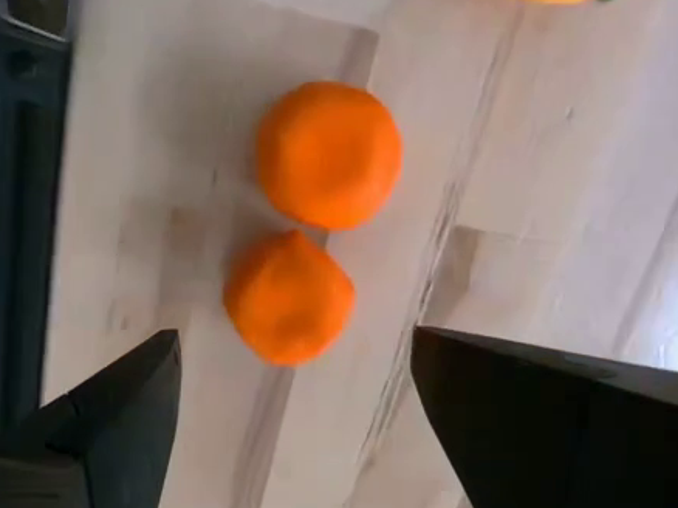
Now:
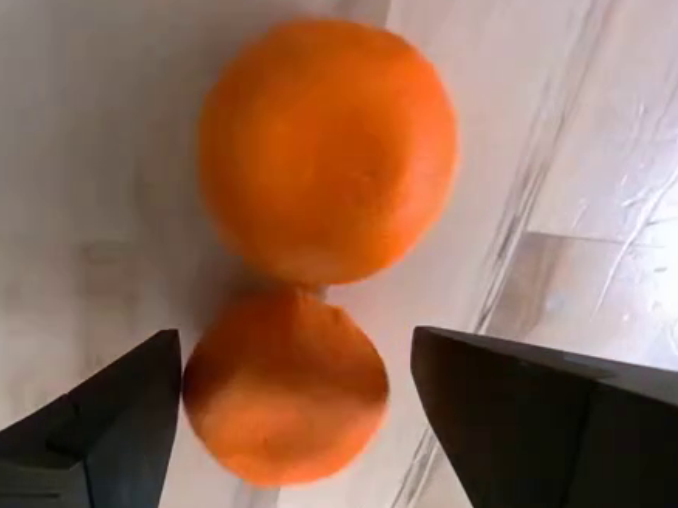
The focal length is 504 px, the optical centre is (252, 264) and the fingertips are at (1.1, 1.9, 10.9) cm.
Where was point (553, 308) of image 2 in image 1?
[476, 281]
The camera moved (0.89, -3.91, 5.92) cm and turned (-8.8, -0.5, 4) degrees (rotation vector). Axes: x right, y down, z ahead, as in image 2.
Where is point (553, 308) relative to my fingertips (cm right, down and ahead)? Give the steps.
In image 1: (476, 281)
Lens distortion: small
Corrected for the turn = (476, 281) rotated by (8.8, 0.5, -4) degrees = (481, 187)
Parallax in y = 187 − 308 = -121 px
Pixels from centre = 187 − 264 = -77 px
Depth = (focal length × move down − pixels from centre × move ahead) / parallax = (504 × (-3.91) − (-77) × 5.92) / (-121) = (-1970.64 − (-455.84)) / (-121) = -1514.8 / (-121) = 12.5 cm
Right of the camera = (x − centre x) × depth / focal length = (553 − 252) × 12.5 / 504 = 7.5 cm
Down from the camera = (y − centre y) × depth / focal length = (308 − 264) × 12.5 / 504 = 1.1 cm
From the fingertips = (right, down, depth) − fingertips = (7.5, 1.1, 12.5) − (1.1, 1.9, 10.9) = (6.4, -0.8, 1.6) cm
Between the fingers? no
